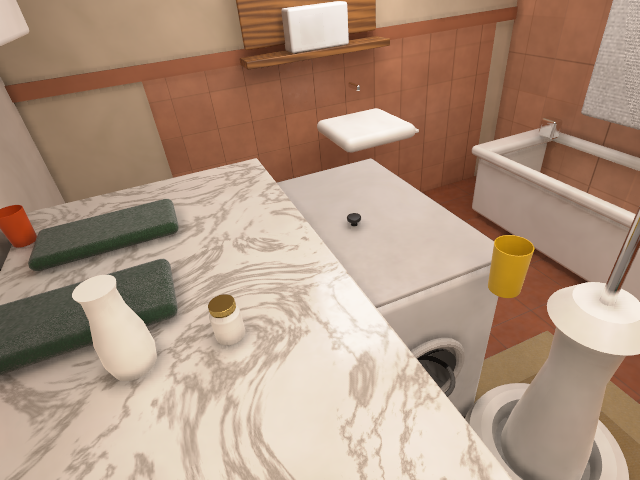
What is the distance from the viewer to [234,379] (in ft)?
2.889

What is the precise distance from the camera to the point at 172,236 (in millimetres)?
1405

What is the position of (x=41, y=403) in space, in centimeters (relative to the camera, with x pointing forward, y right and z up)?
(87.2, -61.7, -36.2)

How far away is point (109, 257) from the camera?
4.357 ft

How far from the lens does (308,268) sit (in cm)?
118.7

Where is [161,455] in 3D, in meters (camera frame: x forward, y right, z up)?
(0.752, -0.303, -0.412)

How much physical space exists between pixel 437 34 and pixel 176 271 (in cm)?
245.1

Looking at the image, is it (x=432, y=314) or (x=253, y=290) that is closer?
(x=253, y=290)

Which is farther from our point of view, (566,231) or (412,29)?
(412,29)

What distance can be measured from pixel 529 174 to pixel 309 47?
148.7 cm

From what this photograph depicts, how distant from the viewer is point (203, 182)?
1761mm

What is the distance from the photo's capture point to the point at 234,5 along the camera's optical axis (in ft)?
7.066

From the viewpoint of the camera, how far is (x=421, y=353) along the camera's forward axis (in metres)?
1.229

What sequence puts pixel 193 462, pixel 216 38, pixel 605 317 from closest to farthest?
pixel 193 462
pixel 605 317
pixel 216 38

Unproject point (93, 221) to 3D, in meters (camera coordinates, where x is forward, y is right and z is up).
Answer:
(1.442, -0.830, 0.068)

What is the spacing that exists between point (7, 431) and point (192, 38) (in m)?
2.008

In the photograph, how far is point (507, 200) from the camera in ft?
8.526

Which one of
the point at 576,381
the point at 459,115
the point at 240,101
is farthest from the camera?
the point at 459,115

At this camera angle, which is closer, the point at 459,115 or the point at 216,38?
the point at 216,38

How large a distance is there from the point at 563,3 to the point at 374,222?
7.457 ft

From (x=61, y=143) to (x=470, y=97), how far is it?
9.220 feet

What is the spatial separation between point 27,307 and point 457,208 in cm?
280.1

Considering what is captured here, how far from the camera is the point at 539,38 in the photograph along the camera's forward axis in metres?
2.749
